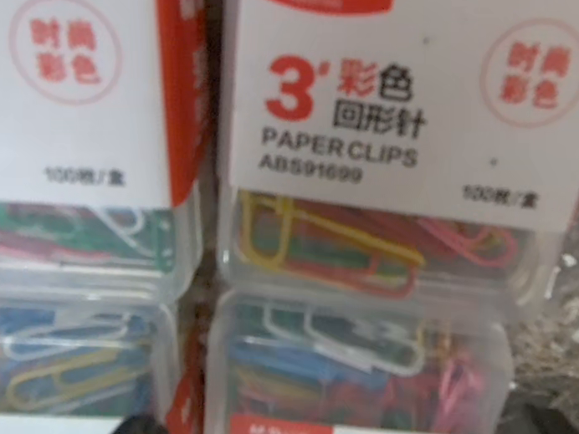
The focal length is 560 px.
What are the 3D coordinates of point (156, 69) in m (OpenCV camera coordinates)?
(-0.017, -0.018, 0.071)

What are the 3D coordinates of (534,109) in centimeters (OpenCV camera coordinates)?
(3.1, -1.3, 6.8)

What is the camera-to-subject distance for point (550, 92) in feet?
0.22

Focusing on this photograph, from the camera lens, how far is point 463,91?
67 mm

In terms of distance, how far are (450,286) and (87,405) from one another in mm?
66

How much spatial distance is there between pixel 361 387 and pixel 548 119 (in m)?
0.05

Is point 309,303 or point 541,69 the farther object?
point 309,303

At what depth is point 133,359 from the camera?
10.4 cm

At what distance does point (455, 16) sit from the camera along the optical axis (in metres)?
0.06

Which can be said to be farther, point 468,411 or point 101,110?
point 468,411

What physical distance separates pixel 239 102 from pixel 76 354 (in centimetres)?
5.7

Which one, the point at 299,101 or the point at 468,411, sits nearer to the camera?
the point at 299,101

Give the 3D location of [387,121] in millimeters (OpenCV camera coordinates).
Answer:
(13, -12, 70)

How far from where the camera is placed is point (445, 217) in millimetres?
78

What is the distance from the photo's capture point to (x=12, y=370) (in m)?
0.11

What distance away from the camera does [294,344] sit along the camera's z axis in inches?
3.89

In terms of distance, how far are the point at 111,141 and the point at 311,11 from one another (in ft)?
0.10

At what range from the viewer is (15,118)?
7.6 centimetres

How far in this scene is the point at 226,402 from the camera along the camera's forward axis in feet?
0.34
